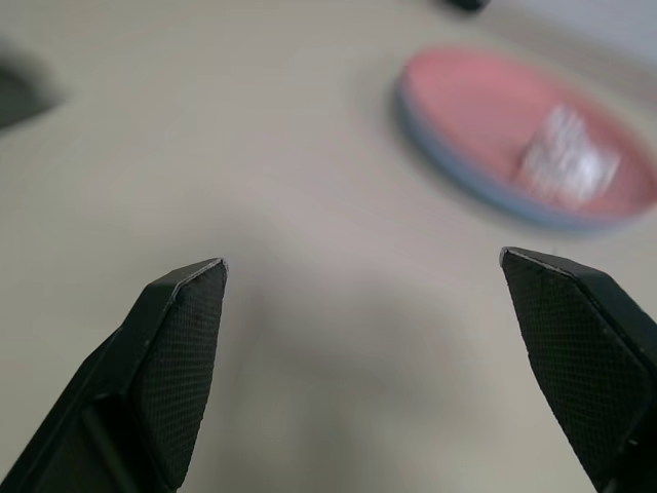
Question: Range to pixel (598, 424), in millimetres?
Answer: 66 mm

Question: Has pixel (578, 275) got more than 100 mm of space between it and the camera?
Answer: no

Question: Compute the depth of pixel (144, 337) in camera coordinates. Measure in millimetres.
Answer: 63 mm

